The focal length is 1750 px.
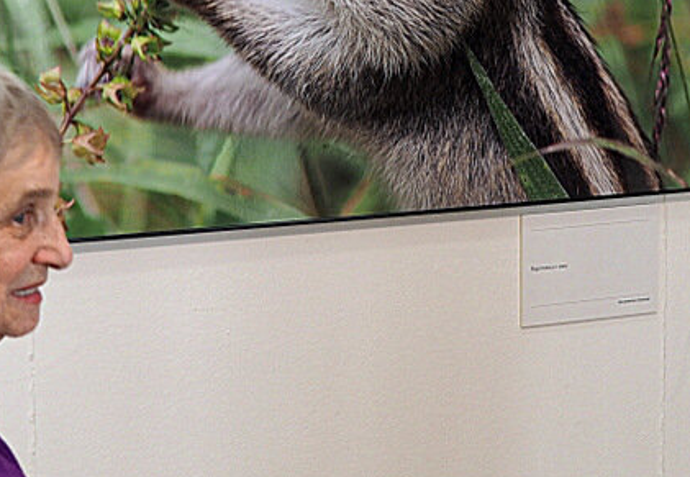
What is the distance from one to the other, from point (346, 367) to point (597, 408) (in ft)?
1.51

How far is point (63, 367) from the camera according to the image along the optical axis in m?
2.41

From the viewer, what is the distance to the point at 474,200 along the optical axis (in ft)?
8.57

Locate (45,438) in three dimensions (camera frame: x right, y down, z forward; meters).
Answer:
(-0.40, 0.27, 2.41)

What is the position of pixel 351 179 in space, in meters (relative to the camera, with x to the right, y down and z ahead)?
(0.01, -0.08, 2.52)

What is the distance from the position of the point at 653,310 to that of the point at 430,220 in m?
0.45

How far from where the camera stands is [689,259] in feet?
9.33

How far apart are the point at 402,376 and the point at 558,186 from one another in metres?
0.38

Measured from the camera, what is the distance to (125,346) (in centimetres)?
245

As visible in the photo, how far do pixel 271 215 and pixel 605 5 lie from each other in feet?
2.06

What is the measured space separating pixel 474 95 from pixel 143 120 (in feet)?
1.65

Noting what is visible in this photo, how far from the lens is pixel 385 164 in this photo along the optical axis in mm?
2538

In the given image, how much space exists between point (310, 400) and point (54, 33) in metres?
0.65

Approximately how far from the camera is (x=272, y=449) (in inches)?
101

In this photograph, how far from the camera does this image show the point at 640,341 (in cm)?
282

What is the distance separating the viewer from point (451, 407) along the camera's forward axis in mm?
2682

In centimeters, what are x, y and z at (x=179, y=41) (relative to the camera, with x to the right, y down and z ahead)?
(-22, -27, 238)

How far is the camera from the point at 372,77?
2506 millimetres
